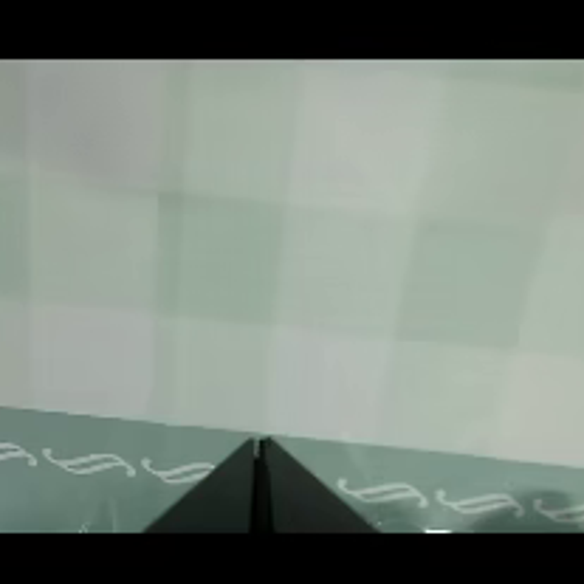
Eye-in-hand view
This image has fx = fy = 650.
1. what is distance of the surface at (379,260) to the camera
About 22.8 centimeters.
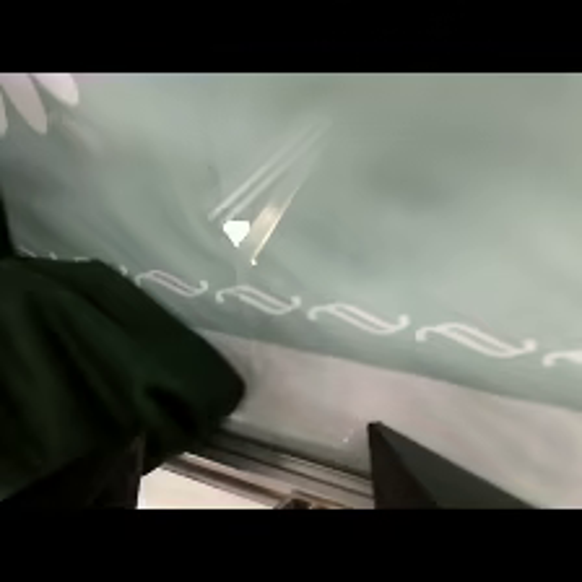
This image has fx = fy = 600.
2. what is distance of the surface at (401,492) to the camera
About 16.5 centimeters.
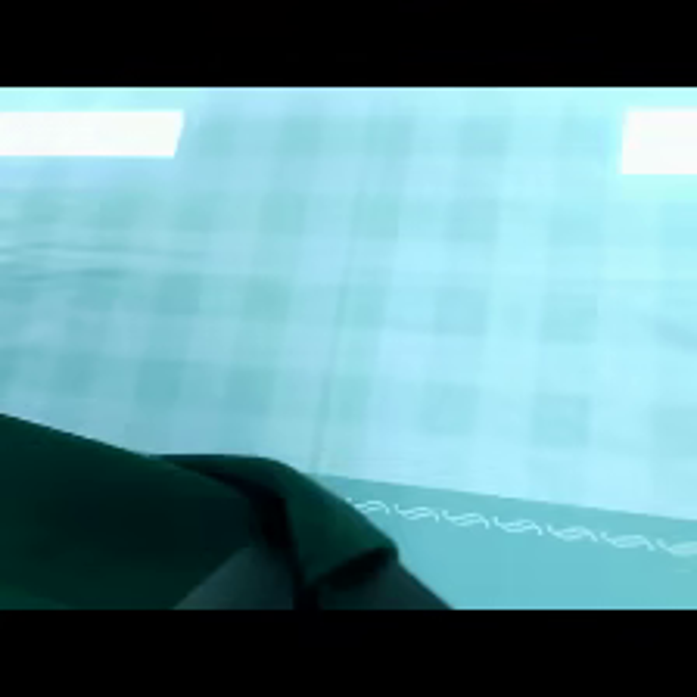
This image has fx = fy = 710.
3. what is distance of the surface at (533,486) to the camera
About 50.9 centimeters.
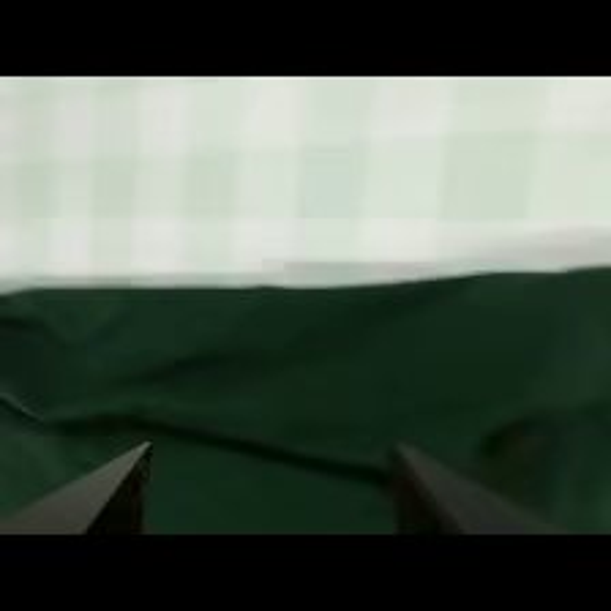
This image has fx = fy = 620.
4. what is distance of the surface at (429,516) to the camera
About 16.3 centimeters.
